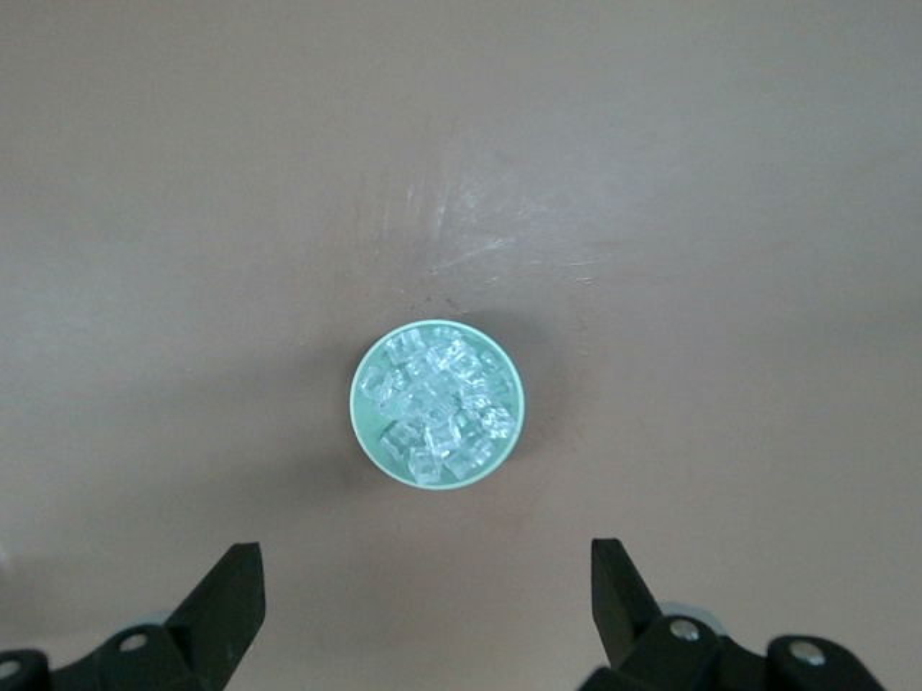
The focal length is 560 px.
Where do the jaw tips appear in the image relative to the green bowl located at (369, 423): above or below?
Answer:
below
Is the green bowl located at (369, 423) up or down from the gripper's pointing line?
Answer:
down
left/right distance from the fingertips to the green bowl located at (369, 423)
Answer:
6.1 cm to the left
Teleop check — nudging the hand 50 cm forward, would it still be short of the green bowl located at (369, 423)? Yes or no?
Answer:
no
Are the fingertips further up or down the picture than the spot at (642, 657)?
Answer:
up
